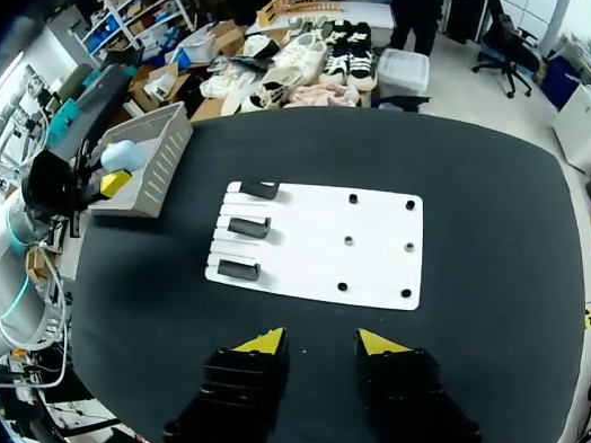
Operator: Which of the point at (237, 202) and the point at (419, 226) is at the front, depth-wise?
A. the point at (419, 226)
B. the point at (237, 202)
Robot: A
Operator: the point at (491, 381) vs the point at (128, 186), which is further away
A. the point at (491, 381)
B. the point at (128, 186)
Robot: B
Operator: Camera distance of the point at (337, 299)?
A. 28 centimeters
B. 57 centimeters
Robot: A
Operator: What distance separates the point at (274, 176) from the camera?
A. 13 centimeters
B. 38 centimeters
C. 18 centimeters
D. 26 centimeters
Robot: B
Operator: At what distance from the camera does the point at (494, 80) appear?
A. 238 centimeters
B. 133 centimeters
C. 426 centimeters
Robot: B
